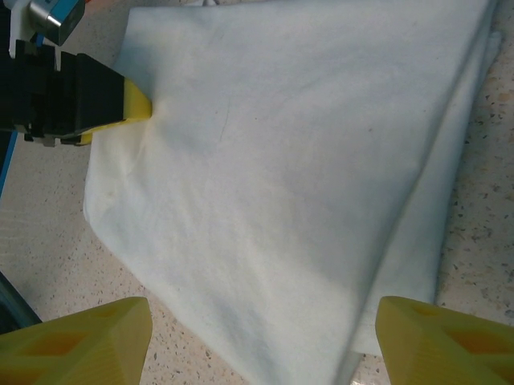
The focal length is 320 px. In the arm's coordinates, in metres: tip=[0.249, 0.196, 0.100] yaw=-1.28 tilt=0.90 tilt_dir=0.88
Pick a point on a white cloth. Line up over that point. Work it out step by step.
White cloth: at (275, 200)
Going straight down, the gripper lands at: (362, 296)
Gap right in the picture: about -0.050 m
Gap up in the picture: about 0.059 m
Picture right, in the arm's axes = (cos(yaw), sin(yaw)) = (cos(-1.28), sin(-1.28)) = (0.287, -0.958)
Picture up, in the arm's axes = (-sin(yaw), cos(yaw)) = (0.958, 0.287)
Move = gap right * picture right + gap up * picture up = -0.050 * (0.287, -0.958) + 0.059 * (0.958, 0.287) = (0.042, 0.065) m
New position = tip + move = (0.249, 0.196) + (0.042, 0.065) = (0.291, 0.261) m
Length of the move = sqrt(0.042^2 + 0.065^2) = 0.077 m
Lined up already (within 0.02 m)? 0.077 >= 0.02, so no
